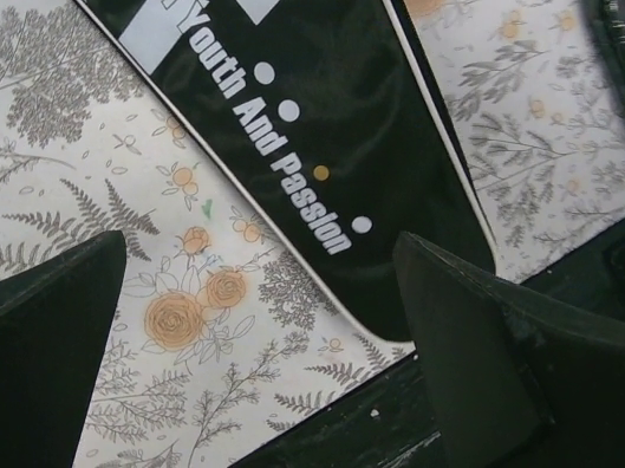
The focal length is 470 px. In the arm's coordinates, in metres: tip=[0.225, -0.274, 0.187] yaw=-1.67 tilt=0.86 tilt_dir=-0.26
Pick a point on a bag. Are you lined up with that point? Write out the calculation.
Bag: pixel (256, 12)
Spot straight below the gripper: (218, 208)
Error right in the picture ~ 0.014 m
Error up in the picture ~ 0.108 m
Picture right, in the arm's axes = (cos(yaw), sin(yaw)) = (cos(-1.67), sin(-1.67)) = (-0.099, -0.995)
Picture up, in the arm's axes = (-sin(yaw), cos(yaw)) = (0.995, -0.099)
Move = error right * picture right + error up * picture up = 0.014 * (-0.099, -0.995) + 0.108 * (0.995, -0.099) = (0.106, -0.025) m
New position = tip + move = (0.225, -0.274) + (0.106, -0.025) = (0.331, -0.299) m
Distance to move = sqrt(0.106**2 + (-0.025)**2) = 0.109 m
Lined up (within 0.02 m)? 0.109 >= 0.02, so no
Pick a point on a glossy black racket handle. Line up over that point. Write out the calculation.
Glossy black racket handle: pixel (622, 47)
Spot straight below the gripper: (218, 208)
Error right in the picture ~ 0.292 m
Error up in the picture ~ 0.117 m
Picture right, in the arm's axes = (cos(yaw), sin(yaw)) = (cos(-1.67), sin(-1.67)) = (-0.099, -0.995)
Picture up, in the arm's axes = (-sin(yaw), cos(yaw)) = (0.995, -0.099)
Move = error right * picture right + error up * picture up = 0.292 * (-0.099, -0.995) + 0.117 * (0.995, -0.099) = (0.088, -0.302) m
New position = tip + move = (0.225, -0.274) + (0.088, -0.302) = (0.313, -0.576) m
Distance to move = sqrt(0.088**2 + (-0.302)**2) = 0.315 m
Lined up already (within 0.02 m)? 0.315 >= 0.02, so no
